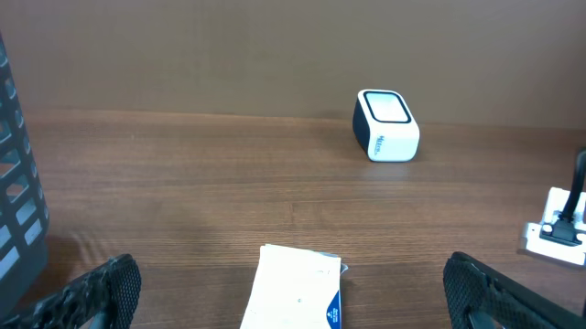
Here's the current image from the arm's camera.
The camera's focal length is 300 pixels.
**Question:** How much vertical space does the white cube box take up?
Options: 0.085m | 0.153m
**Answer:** 0.085m

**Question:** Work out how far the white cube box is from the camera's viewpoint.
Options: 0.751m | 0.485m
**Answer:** 0.485m

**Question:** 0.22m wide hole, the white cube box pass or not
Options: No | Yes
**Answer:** Yes

